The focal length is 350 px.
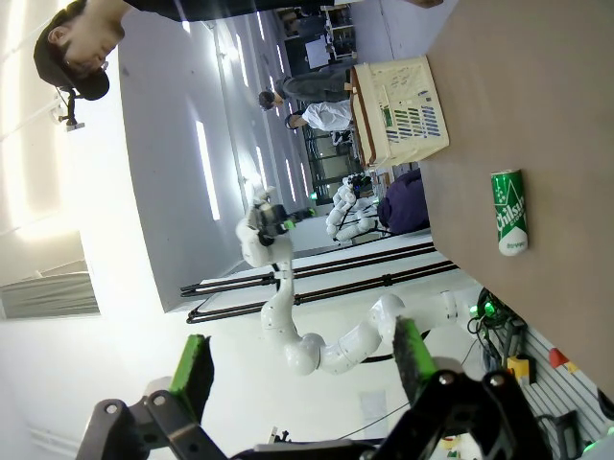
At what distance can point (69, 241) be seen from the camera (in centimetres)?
354.5

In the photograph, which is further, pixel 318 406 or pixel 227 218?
pixel 227 218

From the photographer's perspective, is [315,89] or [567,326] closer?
[567,326]

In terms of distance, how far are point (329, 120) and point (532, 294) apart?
290.3cm

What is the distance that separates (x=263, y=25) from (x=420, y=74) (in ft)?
22.98

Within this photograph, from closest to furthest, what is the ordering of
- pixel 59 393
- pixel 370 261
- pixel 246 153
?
pixel 370 261
pixel 59 393
pixel 246 153

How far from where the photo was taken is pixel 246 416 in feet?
6.61

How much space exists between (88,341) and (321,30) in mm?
6565

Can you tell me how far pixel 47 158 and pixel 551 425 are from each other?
446.9 centimetres

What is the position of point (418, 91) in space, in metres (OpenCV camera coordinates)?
(0.294, -0.378, 0.812)

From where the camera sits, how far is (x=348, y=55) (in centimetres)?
637.4

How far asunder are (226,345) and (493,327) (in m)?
1.53

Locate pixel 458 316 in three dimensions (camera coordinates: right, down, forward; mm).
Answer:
(494, 264, 1025)

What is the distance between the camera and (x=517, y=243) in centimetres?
48.2

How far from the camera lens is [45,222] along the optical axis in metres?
3.31

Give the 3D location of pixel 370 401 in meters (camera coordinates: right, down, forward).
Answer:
(0.402, 1.033, 1.953)

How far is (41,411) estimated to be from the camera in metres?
2.54

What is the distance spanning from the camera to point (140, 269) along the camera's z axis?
7.816 feet

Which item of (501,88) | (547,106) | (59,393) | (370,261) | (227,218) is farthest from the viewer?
(227,218)

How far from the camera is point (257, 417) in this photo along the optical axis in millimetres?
2007

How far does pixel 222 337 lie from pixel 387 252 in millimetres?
1082

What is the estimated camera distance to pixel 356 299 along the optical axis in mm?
1799

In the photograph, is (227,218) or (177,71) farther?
(227,218)
